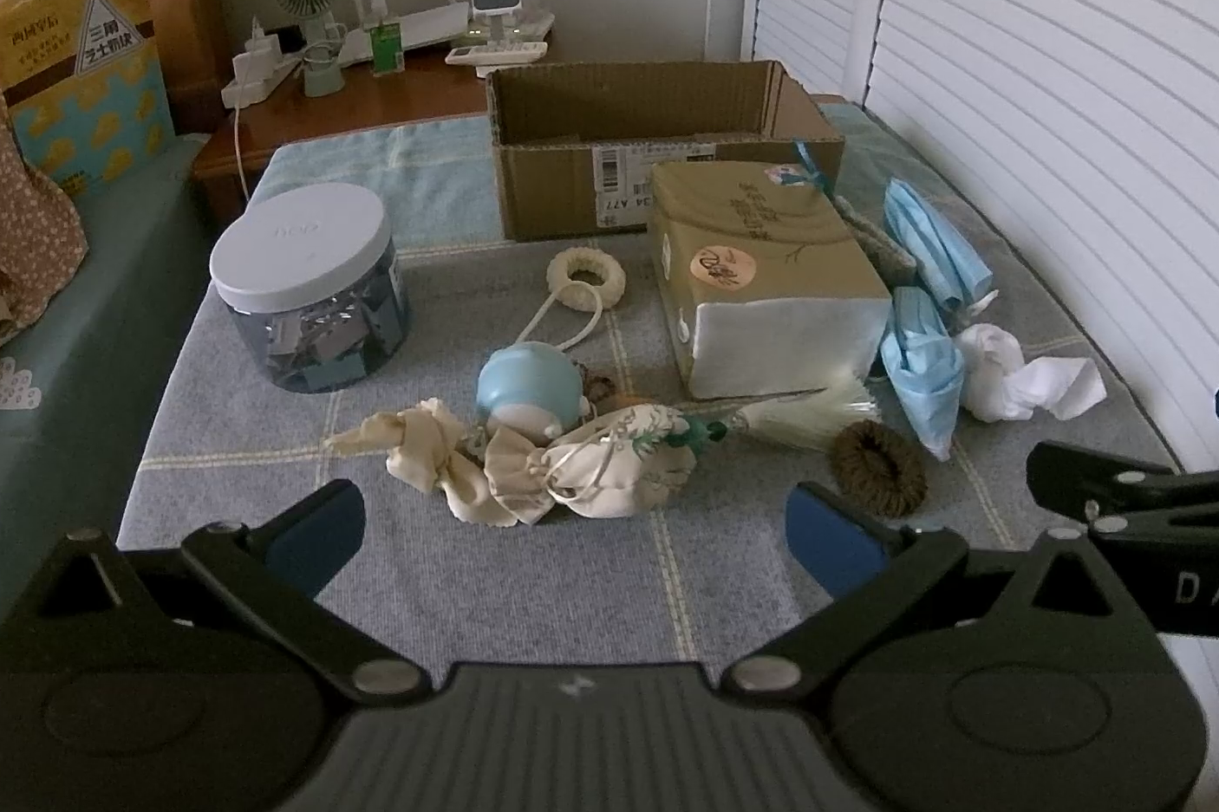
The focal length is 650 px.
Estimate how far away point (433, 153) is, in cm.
50.0
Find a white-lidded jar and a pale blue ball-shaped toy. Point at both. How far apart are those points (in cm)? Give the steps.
White-lidded jar: at (306, 277), depth ≈ 27.5 cm
Pale blue ball-shaped toy: at (528, 382), depth ≈ 25.9 cm
Gap across the image ≈ 11.2 cm
Depth gap = 27.5 - 25.9 = 1.6 cm
Distance = √(gap across the image² + depth gap²) = √(11.2² + 1.6²) = 11.3 cm
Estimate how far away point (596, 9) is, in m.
0.981
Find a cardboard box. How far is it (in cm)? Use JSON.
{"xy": [581, 167], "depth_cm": 36.7}
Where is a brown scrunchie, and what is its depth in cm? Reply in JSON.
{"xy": [879, 469], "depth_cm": 25.2}
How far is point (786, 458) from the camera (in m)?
0.272
